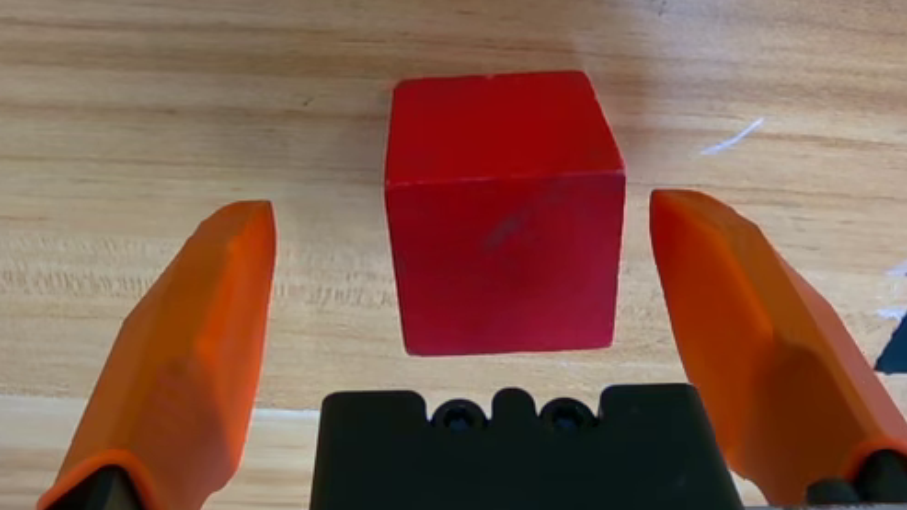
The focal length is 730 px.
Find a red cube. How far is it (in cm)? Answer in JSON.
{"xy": [506, 210], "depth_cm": 12.1}
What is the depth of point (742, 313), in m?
0.106
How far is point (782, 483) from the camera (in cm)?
9.9
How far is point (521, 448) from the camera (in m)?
0.074
